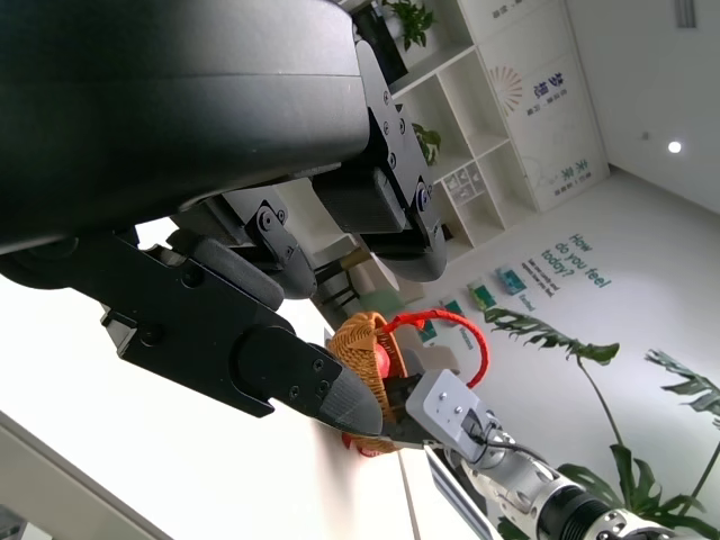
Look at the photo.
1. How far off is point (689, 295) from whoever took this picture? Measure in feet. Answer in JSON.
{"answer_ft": 9.2}
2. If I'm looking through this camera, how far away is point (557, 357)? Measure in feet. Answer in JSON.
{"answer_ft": 9.9}
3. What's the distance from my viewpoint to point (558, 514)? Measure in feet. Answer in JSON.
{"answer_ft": 1.3}
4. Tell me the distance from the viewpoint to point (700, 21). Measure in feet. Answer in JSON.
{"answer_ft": 7.7}
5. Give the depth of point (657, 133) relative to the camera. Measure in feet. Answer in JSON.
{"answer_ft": 10.3}
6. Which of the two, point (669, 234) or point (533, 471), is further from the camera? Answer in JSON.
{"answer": "point (669, 234)"}
